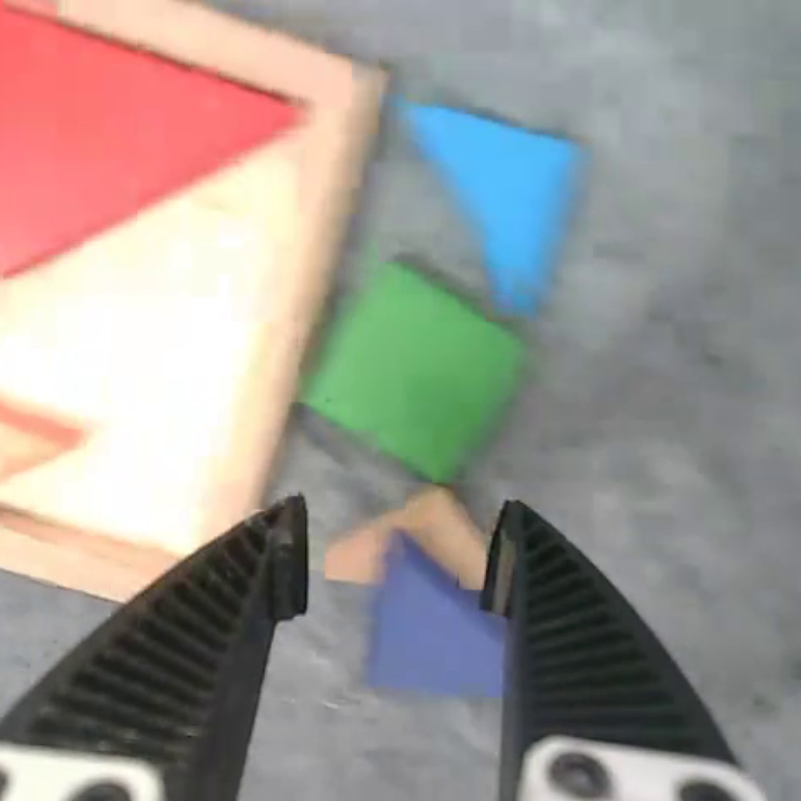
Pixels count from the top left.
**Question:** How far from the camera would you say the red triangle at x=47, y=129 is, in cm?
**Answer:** Roughly 14.1 cm.

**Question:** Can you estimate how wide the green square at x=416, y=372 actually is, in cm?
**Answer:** Roughly 3.9 cm.

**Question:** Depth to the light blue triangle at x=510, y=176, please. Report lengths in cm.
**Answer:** Roughly 14.8 cm.

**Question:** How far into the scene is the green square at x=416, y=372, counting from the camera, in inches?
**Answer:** Roughly 6.2 in.

